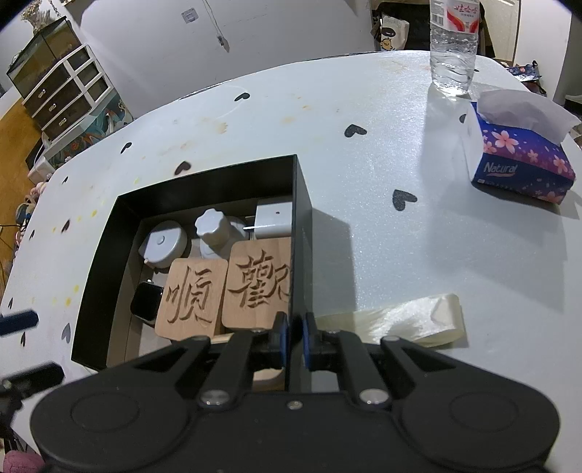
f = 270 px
How far away from the viewer does point (372, 400) sit? Measure in centimetres. Tell me briefly. -> The distance between the lens and point (372, 400) is 5.2 centimeters.
Which has the larger depth value, point (288, 45) or point (276, 245)? Tell me briefly. -> Of point (288, 45) and point (276, 245), the more distant from the viewpoint is point (288, 45).
What's the length of the vector from point (372, 400) to point (457, 60)? Measure in centimetres. Tell me briefly. -> Straight-line distance, point (372, 400) to point (457, 60): 41.0 centimeters.
